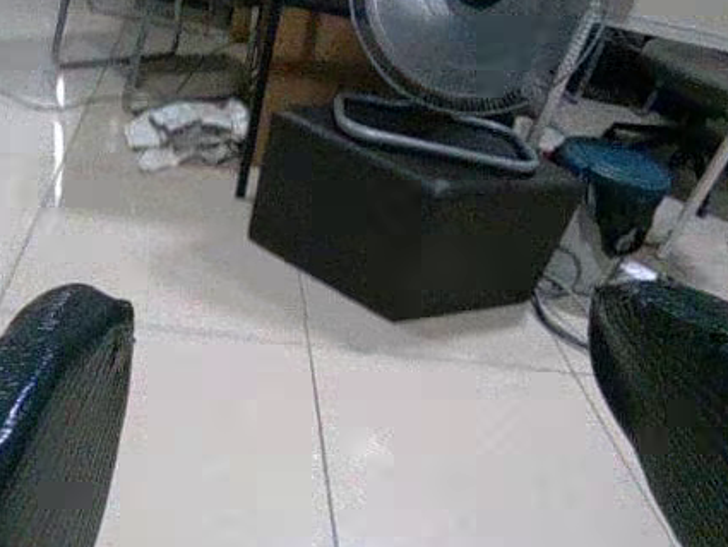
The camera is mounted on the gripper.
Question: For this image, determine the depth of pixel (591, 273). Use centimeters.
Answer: Maybe 159.1 cm.

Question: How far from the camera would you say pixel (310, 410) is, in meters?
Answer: It's 1.103 m away.

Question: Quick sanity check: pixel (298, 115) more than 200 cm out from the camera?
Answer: nope

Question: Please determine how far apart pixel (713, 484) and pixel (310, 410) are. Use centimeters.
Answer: Somewhere around 105.0 cm.

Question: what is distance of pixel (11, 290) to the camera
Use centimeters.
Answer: The camera is 112.9 cm from pixel (11, 290).

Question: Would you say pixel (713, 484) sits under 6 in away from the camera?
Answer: yep

